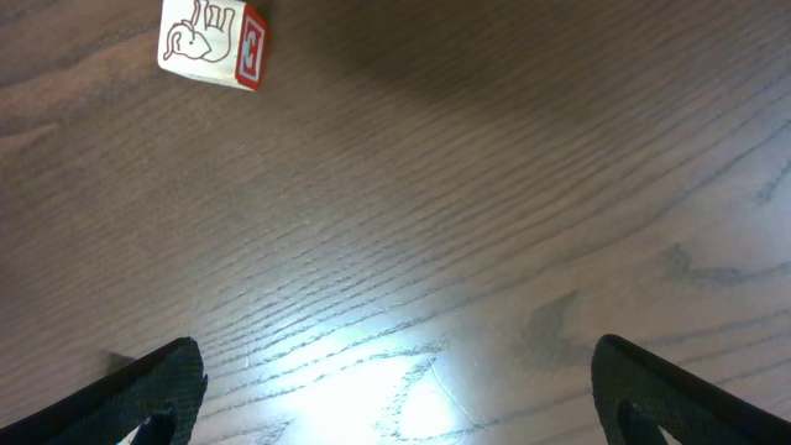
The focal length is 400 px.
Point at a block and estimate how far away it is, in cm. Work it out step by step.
Position in the image: (213, 30)
Endpoints: (160, 34), (264, 48)
Size in the image = √((264 − 160)² + (48 − 34)²) = 105 px
True size ≈ 4.0 cm
Depth = focal length × true size / size in the image = 400 × 4.0 / 105 = 15.2 cm
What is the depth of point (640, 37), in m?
0.18
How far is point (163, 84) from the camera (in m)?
0.18
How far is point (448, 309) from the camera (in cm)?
20.1
